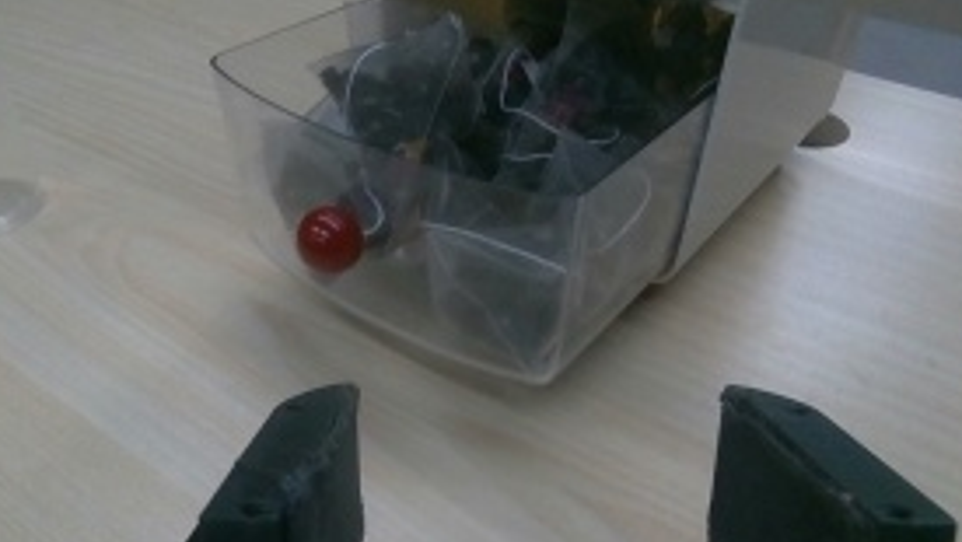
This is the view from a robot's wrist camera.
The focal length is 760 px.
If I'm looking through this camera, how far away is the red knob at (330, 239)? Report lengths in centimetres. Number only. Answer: 19
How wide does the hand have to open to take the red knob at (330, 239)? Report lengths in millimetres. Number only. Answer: 16
